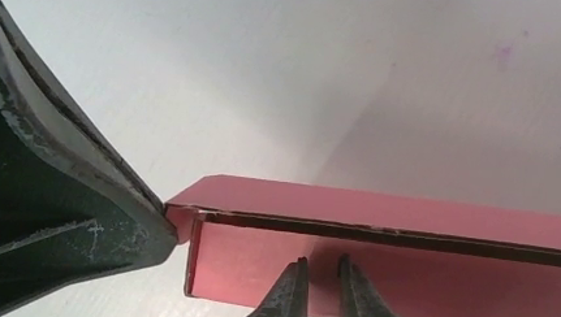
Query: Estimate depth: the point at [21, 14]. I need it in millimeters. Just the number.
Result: 308
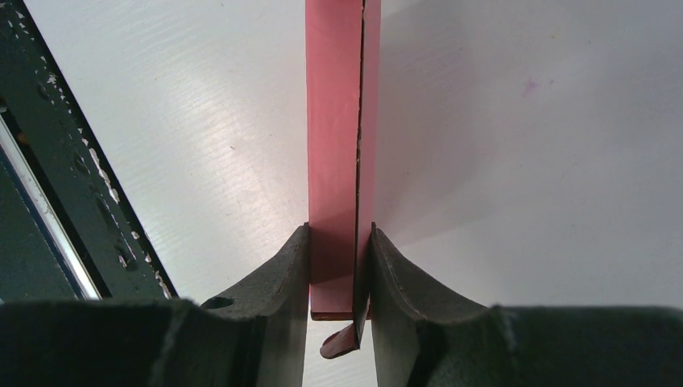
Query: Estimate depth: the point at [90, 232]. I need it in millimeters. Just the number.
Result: 235
